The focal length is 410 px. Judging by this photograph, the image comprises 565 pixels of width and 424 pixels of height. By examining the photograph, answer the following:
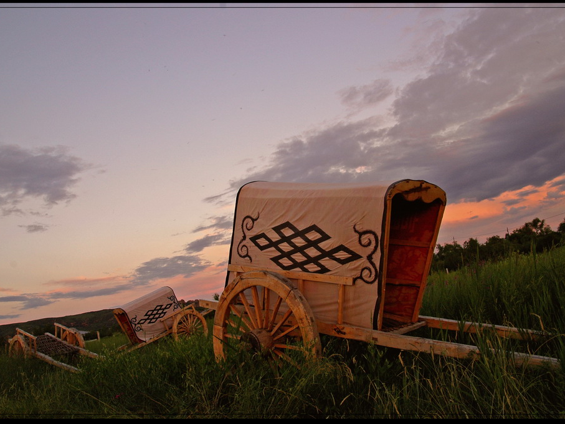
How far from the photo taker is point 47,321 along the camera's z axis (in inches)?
802

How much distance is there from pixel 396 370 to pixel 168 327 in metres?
8.40

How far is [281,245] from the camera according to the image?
4.88 m

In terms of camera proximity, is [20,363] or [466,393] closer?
[466,393]

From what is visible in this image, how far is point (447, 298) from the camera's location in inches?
240

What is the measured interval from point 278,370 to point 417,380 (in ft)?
4.99

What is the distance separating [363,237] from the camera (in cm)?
420

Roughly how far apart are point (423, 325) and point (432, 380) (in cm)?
127

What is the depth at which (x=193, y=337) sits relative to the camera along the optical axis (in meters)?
6.21

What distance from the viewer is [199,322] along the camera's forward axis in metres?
10.7

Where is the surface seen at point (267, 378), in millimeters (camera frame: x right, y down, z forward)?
(-145, 1618, 3973)

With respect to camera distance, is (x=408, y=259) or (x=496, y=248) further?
(x=496, y=248)

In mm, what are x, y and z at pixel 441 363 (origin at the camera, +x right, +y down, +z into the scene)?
(1659, 1587, 4230)

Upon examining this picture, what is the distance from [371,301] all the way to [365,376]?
709 mm

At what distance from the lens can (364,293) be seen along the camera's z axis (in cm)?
414

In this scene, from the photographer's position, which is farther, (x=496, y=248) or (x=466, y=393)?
(x=496, y=248)

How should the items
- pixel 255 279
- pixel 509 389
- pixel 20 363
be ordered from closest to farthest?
pixel 509 389, pixel 255 279, pixel 20 363

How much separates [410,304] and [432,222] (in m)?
1.08

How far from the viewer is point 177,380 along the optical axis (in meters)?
4.52

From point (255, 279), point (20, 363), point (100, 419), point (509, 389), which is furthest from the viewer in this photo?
point (20, 363)

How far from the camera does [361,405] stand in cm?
350

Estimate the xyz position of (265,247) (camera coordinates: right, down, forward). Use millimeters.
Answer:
(-206, 437, 5036)

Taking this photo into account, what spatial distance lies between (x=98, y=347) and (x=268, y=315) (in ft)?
35.8
